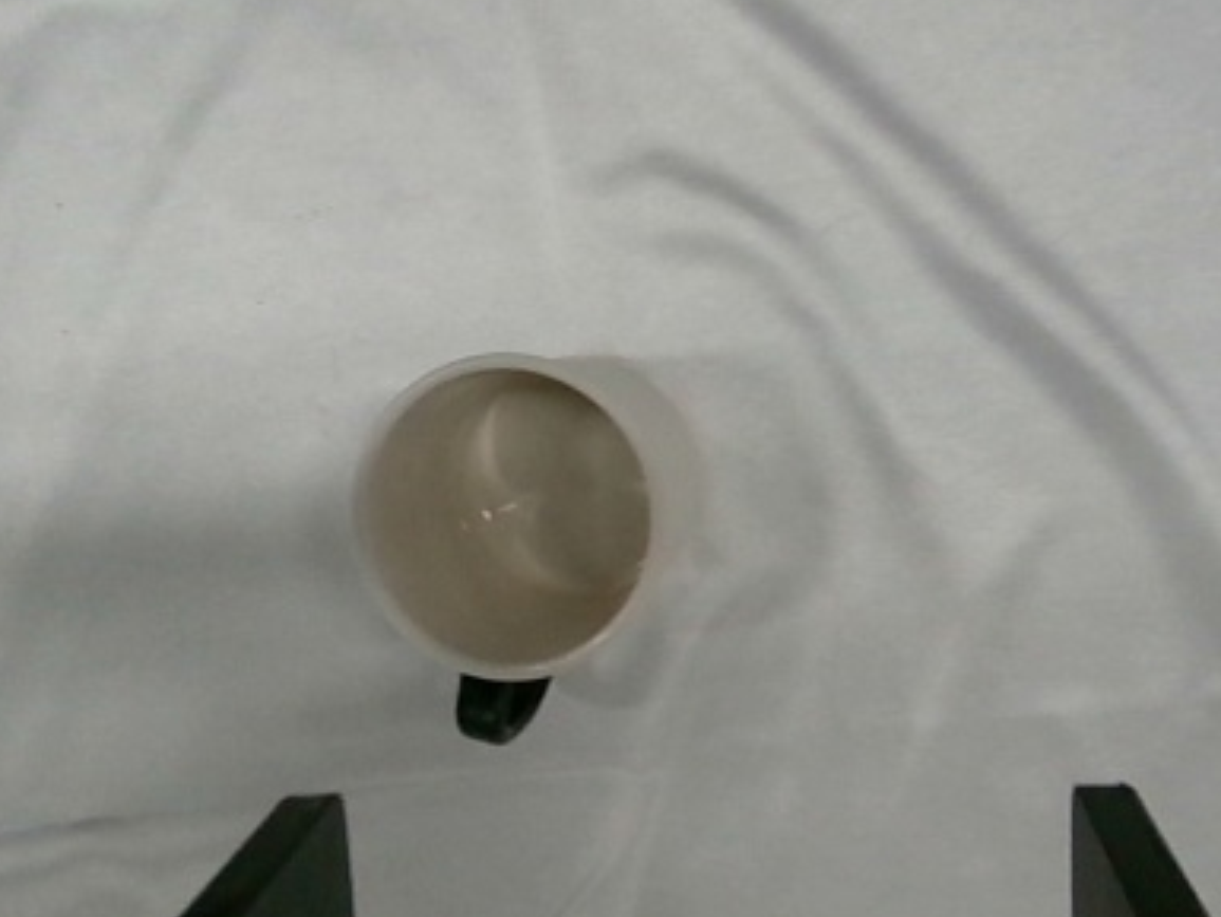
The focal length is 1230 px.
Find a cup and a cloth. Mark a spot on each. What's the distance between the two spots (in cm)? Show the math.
Cup: pixel (524, 499), depth ≈ 44.0 cm
Cloth: pixel (1181, 195), depth ≈ 41.6 cm
Gap in the image plane ≈ 25.1 cm
Depth gap = 44.0 − 41.6 = 2.4 cm
Total distance = √(gap in the image plane² + depth gap²) = √(25.1² + 2.4²) = 25.2 cm
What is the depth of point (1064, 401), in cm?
42.2
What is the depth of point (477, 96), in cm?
43.8
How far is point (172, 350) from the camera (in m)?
0.456
